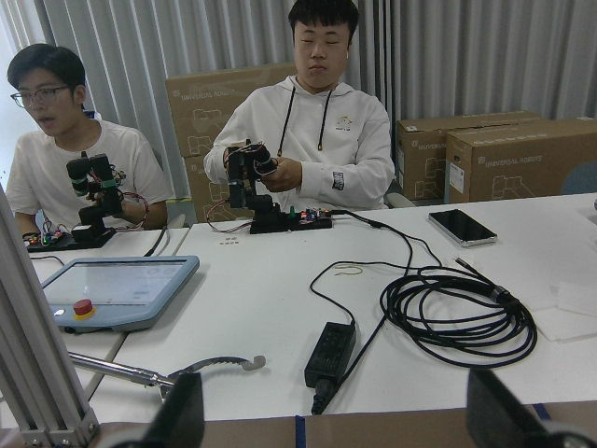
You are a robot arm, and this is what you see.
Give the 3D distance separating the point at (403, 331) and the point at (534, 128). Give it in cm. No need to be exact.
244 centimetres
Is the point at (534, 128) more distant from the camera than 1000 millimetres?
Yes
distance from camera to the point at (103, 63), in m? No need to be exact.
3.04 metres
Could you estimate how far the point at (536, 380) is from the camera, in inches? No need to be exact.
22 inches
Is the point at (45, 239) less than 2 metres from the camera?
Yes
